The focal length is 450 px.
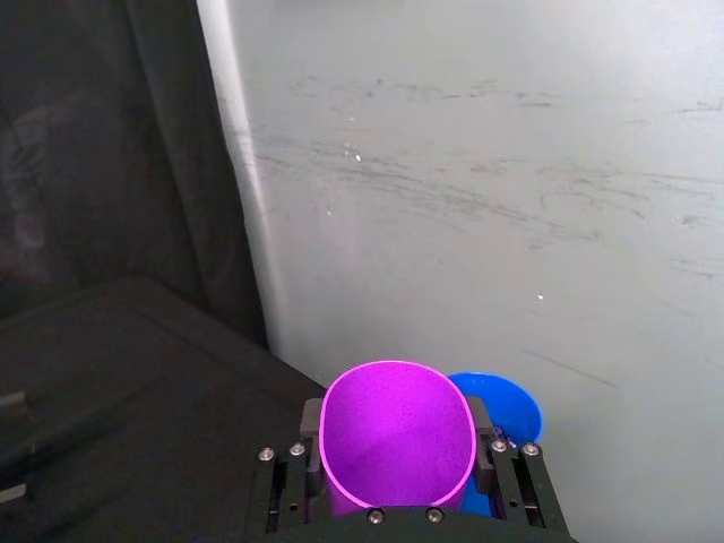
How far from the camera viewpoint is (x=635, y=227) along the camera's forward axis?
1.516ft

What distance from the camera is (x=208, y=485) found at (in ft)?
1.32

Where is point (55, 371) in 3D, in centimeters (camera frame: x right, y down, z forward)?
(-38.9, 12.6, 56.3)

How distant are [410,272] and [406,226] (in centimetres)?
7.8

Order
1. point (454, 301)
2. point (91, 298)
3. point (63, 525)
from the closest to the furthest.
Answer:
point (63, 525) → point (454, 301) → point (91, 298)

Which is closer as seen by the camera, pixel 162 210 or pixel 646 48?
pixel 646 48

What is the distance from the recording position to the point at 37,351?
1.983 feet

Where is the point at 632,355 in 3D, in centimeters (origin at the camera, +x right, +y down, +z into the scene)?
(31.8, 9.7, 51.6)

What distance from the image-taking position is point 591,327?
21.23 inches

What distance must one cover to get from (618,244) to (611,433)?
0.26 m

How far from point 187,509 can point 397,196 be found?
0.49 m

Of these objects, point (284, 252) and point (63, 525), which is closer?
point (63, 525)

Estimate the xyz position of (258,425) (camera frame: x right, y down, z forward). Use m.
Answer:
(-0.107, 0.161, 0.465)

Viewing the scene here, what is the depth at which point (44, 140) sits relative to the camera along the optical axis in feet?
2.15

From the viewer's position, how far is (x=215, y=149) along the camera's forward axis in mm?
832

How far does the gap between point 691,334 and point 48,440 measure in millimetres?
683

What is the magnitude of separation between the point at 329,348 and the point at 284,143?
0.46 m

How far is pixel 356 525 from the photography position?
0.10 metres

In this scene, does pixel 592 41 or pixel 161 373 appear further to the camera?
pixel 161 373

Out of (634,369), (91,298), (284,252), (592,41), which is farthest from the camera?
(284,252)

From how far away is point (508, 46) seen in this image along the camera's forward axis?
483 mm

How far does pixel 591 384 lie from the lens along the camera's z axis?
0.57 meters

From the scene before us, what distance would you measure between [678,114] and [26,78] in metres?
0.80
